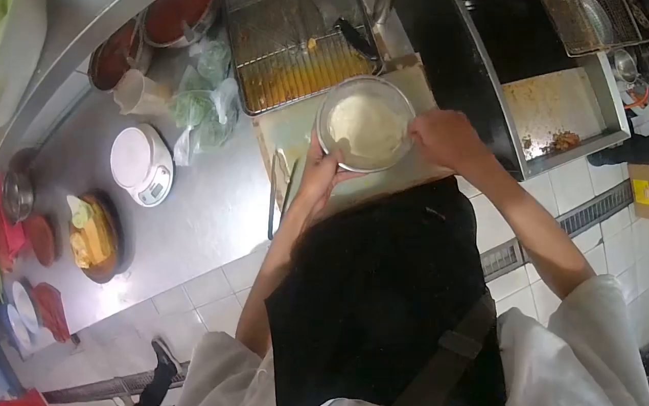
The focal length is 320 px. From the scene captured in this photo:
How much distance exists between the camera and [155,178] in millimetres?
649

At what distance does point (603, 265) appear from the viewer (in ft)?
4.309

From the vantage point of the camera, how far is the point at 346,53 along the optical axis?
60.2 centimetres

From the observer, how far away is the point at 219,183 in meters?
0.665

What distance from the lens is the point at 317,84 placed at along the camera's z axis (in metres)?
0.614

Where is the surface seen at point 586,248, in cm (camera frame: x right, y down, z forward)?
(152.1, 26.2, 136.4)

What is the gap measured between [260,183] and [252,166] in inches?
1.57

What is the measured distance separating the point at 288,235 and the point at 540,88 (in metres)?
0.702

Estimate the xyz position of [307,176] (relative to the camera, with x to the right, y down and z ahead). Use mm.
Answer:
(-28, -42, 504)

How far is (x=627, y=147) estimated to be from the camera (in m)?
1.220

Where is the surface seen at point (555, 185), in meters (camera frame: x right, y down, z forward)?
(1.229, -0.109, 1.360)

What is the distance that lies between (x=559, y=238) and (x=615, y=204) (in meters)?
1.746

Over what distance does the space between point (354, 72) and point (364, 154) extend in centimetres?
17.3

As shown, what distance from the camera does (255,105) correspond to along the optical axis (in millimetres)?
631

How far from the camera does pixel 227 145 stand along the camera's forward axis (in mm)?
652

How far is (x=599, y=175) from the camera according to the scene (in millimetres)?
1295
